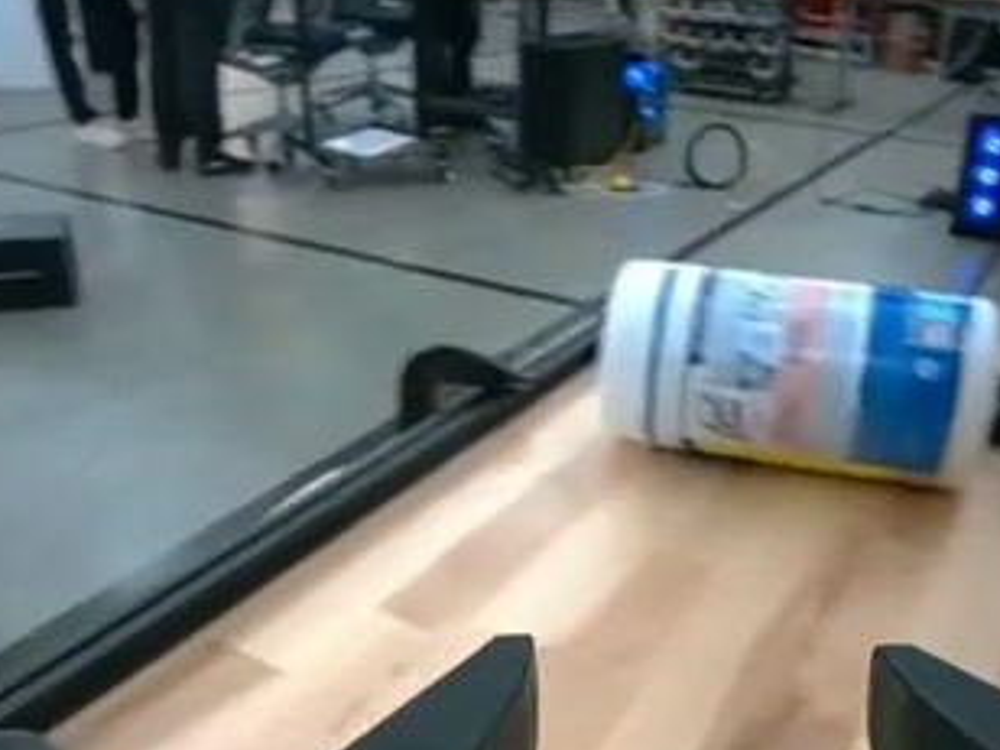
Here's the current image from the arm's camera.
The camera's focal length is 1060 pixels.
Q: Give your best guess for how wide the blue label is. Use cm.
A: 9.9 centimetres.
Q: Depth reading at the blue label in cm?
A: 55.8 centimetres.
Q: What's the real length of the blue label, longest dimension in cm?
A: 14.1 centimetres.
